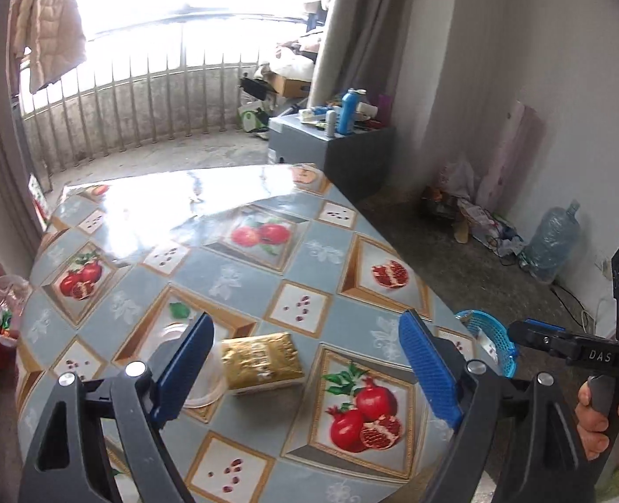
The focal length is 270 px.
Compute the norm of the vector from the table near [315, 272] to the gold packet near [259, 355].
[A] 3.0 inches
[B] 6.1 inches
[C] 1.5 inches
B
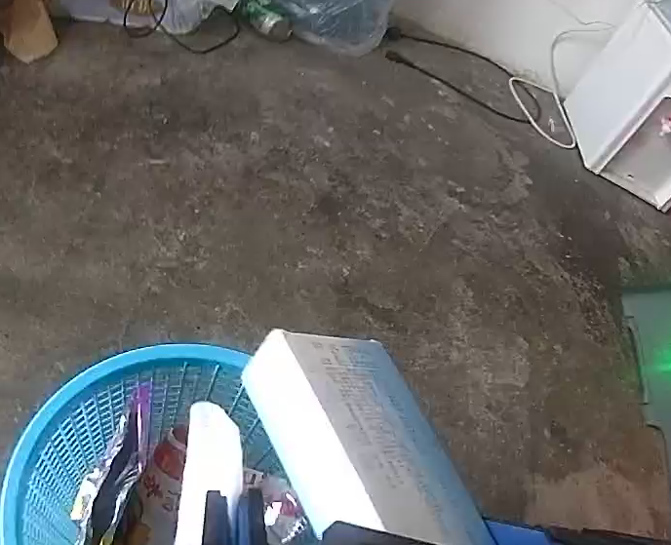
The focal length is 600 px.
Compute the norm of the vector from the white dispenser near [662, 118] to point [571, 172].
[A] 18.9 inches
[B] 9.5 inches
B
